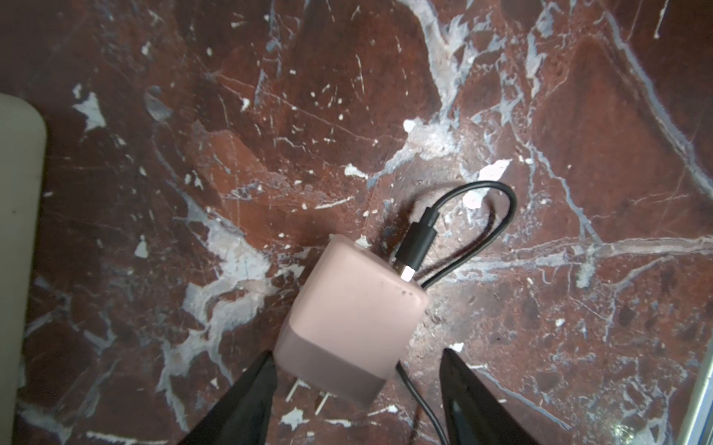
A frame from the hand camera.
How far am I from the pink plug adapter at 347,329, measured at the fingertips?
Close to 1.7 centimeters.
